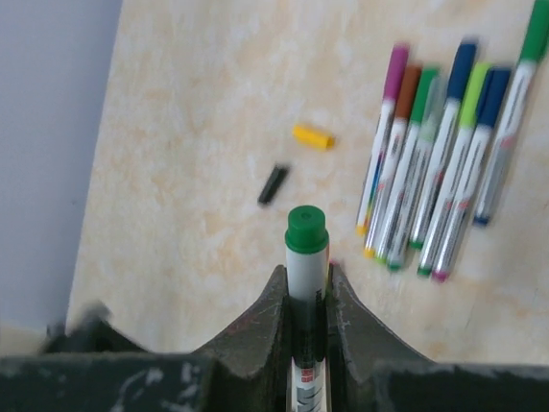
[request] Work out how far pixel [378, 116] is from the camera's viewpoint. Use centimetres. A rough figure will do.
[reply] 31
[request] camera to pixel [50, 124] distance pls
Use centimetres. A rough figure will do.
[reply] 67
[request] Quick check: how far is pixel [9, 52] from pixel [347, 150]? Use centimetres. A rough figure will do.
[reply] 54
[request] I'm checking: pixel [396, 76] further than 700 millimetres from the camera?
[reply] nope
